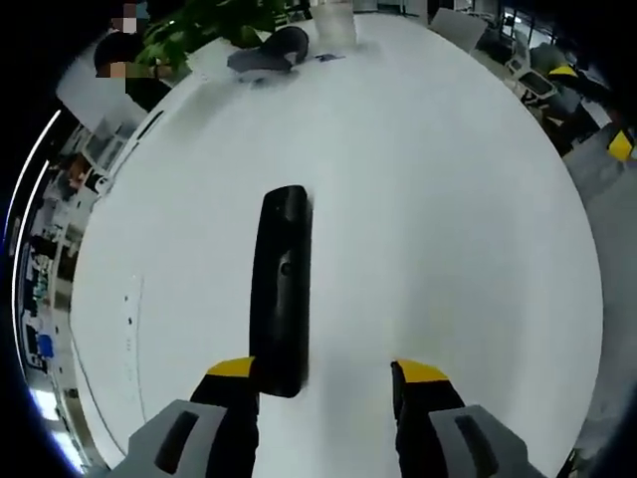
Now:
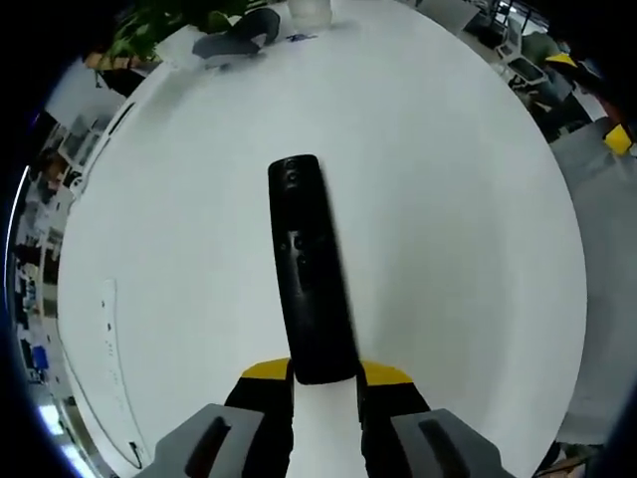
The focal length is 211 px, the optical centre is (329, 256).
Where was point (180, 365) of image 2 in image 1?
[208, 360]
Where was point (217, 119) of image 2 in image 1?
[258, 129]
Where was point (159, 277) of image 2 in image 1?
[195, 271]
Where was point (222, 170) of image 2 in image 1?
[267, 174]
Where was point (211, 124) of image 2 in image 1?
[252, 133]
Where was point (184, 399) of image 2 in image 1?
hidden
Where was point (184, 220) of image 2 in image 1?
[226, 217]
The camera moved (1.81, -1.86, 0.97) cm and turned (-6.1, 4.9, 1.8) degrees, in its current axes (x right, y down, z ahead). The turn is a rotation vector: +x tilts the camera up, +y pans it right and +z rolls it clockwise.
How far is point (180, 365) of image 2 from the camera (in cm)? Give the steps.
Match in image 1: (208, 360)
Lens distortion: too large to triangulate
Estimated depth ≈ 13.0 cm
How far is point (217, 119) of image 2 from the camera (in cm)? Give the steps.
Match in image 1: (258, 129)
Lens distortion: too large to triangulate
Estimated depth ≈ 17.8 cm
